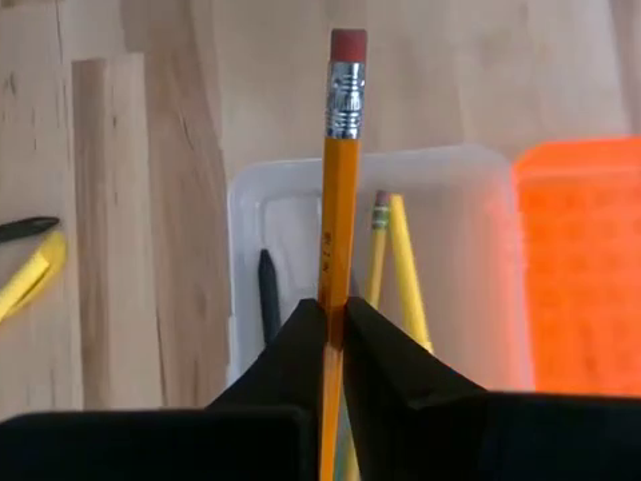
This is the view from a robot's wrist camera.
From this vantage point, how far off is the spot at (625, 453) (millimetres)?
roughly 37 millimetres

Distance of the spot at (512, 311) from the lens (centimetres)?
roughly 20.5 centimetres

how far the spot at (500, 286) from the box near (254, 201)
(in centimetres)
roughly 12.8 centimetres

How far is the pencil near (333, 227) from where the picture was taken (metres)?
roughly 0.094 metres

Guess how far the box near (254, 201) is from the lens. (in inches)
roughly 8.9 inches

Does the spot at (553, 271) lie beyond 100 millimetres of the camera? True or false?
true

